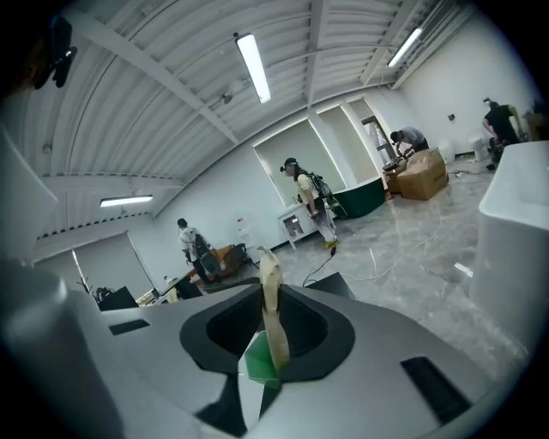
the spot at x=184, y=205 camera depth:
331 cm
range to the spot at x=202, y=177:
314 cm
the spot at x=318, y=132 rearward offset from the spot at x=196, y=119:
101 cm
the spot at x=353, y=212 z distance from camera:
235 cm
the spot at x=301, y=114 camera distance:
264 cm
